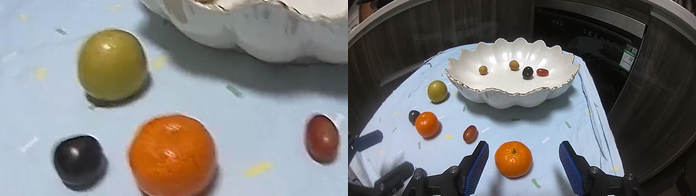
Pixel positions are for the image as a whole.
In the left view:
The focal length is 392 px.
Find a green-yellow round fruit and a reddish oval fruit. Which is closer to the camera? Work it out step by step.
Green-yellow round fruit: pixel (112, 65), depth: about 23.6 cm
Reddish oval fruit: pixel (322, 138), depth: about 20.8 cm
Comparison: 20.8 < 23.6
Closer: reddish oval fruit
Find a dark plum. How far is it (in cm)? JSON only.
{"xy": [80, 162], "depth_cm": 19.6}
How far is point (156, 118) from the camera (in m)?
0.195
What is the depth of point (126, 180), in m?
0.209
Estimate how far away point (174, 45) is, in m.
0.303
